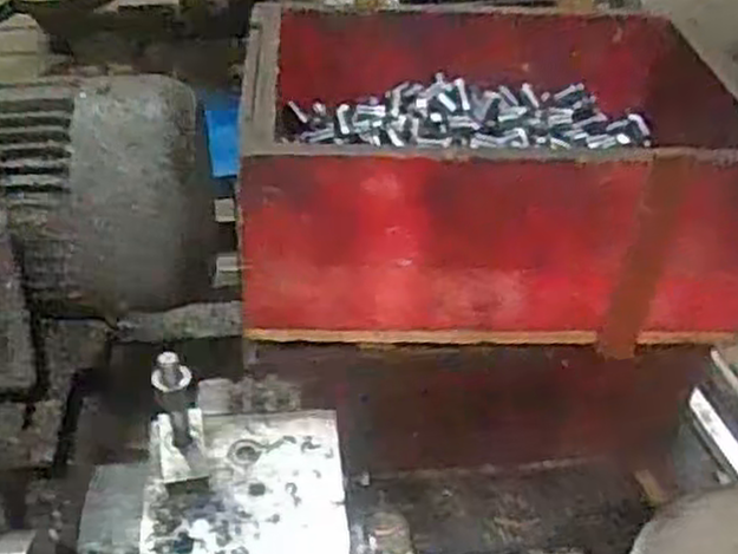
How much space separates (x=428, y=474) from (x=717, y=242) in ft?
0.94

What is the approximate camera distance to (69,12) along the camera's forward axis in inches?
51.84

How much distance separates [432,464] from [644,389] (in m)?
0.18

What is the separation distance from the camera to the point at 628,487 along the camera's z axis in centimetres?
73.9

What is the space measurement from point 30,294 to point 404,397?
28.9cm

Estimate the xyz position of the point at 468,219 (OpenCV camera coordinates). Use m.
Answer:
(0.064, -0.038, 0.590)

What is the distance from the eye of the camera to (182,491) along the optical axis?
0.51 metres

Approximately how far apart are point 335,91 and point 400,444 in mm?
481

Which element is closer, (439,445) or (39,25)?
(439,445)

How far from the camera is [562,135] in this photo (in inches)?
29.05

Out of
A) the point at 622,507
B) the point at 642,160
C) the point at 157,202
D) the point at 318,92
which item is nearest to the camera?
the point at 642,160

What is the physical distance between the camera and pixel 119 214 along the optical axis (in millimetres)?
663

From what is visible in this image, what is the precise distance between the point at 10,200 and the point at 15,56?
78.8 cm

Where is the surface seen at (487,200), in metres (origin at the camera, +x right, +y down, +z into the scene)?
(0.075, -0.049, 0.581)

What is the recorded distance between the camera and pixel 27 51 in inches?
52.22

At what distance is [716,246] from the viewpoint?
0.60 metres

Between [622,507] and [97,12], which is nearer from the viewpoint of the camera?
[622,507]

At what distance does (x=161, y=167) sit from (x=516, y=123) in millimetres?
280

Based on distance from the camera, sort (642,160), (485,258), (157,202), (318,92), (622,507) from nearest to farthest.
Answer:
(642,160) < (485,258) < (157,202) < (622,507) < (318,92)

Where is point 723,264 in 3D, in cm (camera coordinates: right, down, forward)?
(23.5, -0.9, 61.4)

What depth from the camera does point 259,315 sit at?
62.2cm

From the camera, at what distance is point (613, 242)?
589 millimetres

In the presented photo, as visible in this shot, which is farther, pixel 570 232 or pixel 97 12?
pixel 97 12
